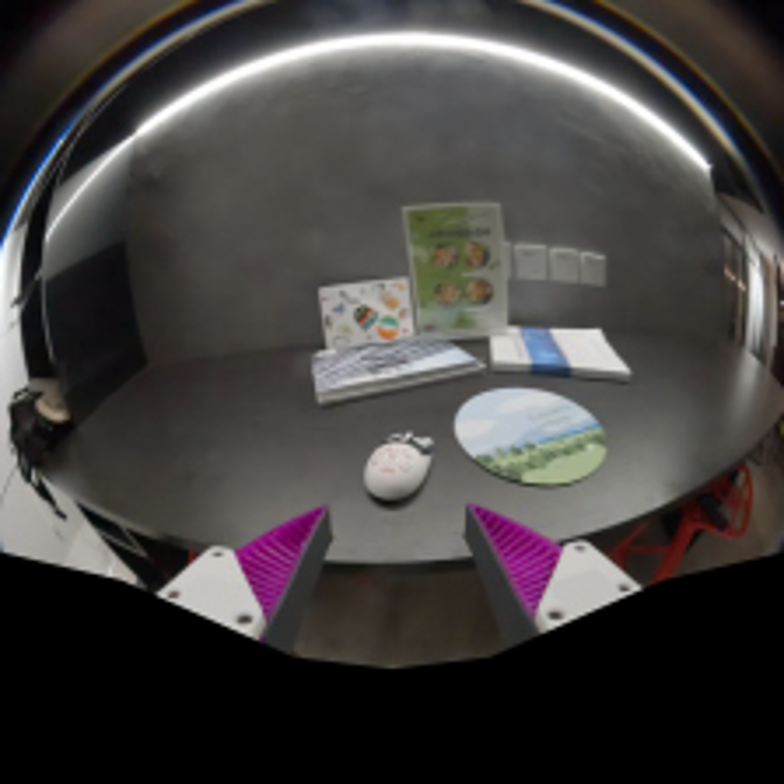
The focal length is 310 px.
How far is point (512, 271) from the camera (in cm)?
69.2
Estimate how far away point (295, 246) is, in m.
0.677
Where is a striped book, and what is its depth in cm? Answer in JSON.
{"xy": [561, 351], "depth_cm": 57.2}
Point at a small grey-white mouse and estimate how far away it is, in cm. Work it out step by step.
Pixel: (397, 467)
Opposite edges: (365, 467), (428, 467)
Apparent span = 428 − 365 = 63 px
Physical span ≈ 6.6 cm
Depth = focal length × physical span ÷ apparent span = 310 × 6.6 ÷ 63 = 32.5 cm
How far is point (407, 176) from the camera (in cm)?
59.5
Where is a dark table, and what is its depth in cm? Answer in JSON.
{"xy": [211, 439], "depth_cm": 42.3}
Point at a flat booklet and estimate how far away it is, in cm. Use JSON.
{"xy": [393, 369], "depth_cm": 56.8}
